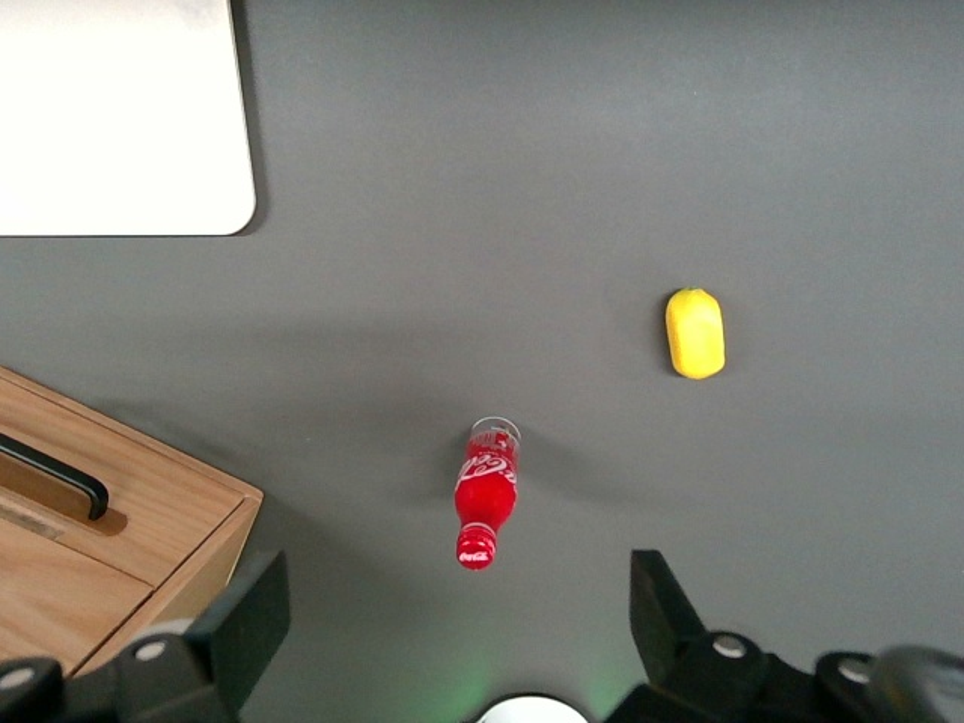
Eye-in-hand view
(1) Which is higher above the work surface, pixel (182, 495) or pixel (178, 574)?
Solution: It's pixel (178, 574).
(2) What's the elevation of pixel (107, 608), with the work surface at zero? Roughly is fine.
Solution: Its height is 20 centimetres.
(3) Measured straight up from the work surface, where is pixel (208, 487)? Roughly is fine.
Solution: It's 3 centimetres up.
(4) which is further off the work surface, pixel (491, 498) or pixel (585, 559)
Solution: It's pixel (491, 498).
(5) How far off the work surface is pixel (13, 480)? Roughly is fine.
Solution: Its height is 13 centimetres.
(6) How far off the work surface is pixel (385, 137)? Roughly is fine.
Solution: Its height is 0 centimetres.
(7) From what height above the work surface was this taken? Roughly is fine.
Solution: The camera is at 53 centimetres.
